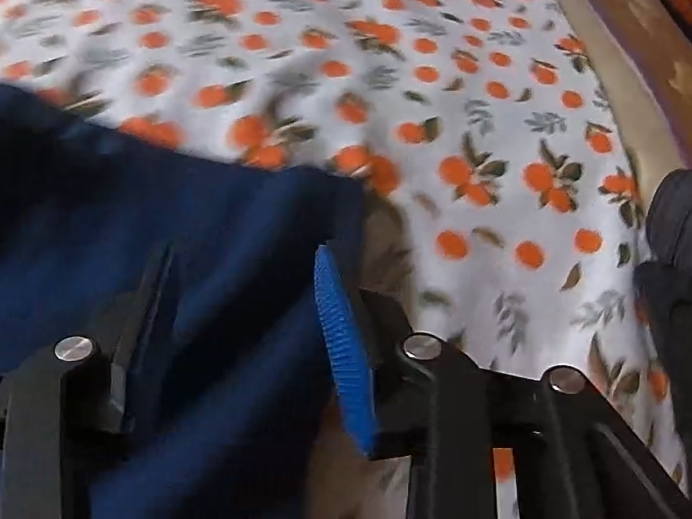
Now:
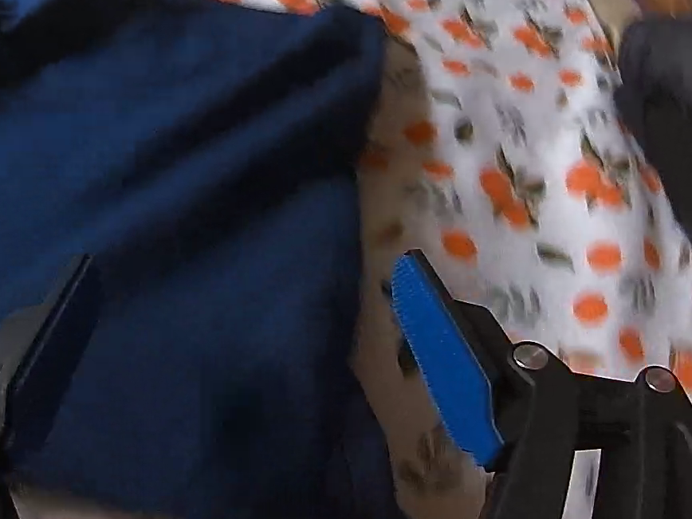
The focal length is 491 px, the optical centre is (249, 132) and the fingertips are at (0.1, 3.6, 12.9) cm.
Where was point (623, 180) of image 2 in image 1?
[629, 399]
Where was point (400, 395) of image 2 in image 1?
out of view
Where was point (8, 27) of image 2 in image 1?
out of view
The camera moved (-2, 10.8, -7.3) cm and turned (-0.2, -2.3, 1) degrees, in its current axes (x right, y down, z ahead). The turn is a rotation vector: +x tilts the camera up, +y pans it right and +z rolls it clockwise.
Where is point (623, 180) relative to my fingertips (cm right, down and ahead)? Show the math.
Match in image 1: (629, 399)
Lens distortion: too large to triangulate
Estimated depth ≈ 23.5 cm
Right of the camera ≈ 22.9 cm
Down from the camera ≈ 2.9 cm
From the fingertips = (right, down, depth) - fingertips = (22.9, 2.9, 23.5) - (0.1, 3.6, 12.9) = (22.8, -0.7, 10.6) cm
Would closing now pinch that exact spot? no
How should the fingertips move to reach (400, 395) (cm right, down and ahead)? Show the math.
Match in image 1: out of view, so can't triangulate
Estimated depth ≈ 15.4 cm
Right of the camera ≈ 5.5 cm
Down from the camera ≈ 9.5 cm
From the fingertips = (right, down, depth) - fingertips = (5.5, 9.5, 15.4) - (0.1, 3.6, 12.9) = (5.4, 5.9, 2.5) cm
Would closing now pinch that exact spot? no
